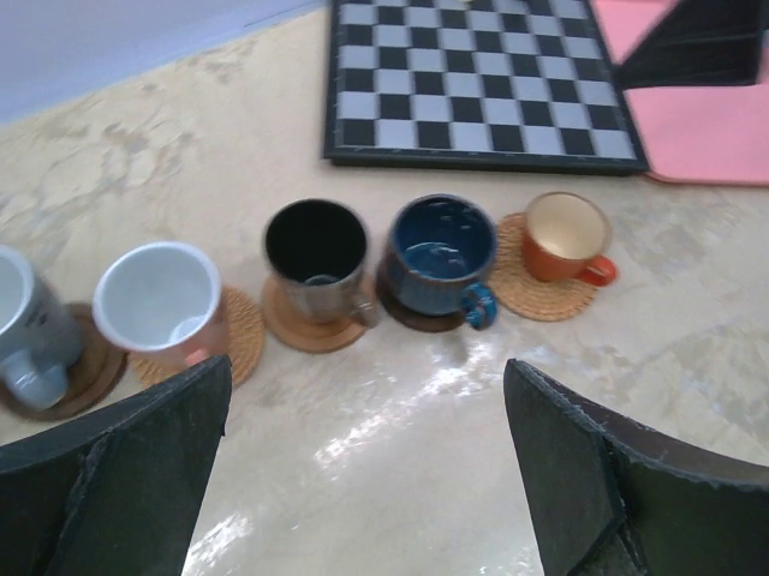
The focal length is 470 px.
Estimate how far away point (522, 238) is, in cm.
37.8
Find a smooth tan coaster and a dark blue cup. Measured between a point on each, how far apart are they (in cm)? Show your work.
Smooth tan coaster: pixel (308, 336), depth ≈ 35.7 cm
Dark blue cup: pixel (441, 240), depth ≈ 38.5 cm
Offset across the image ≈ 12.9 cm
Depth offset = 38.5 - 35.7 = 2.8 cm
Straight-line distance = √(offset across the image² + depth offset²) = √(12.9² + 2.8²) = 13.2 cm
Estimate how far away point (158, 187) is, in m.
0.415
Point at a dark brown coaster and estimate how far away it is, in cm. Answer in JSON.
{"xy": [94, 375], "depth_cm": 33.1}
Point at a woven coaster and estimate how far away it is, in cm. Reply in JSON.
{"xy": [526, 297], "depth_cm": 39.1}
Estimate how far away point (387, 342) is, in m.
0.367
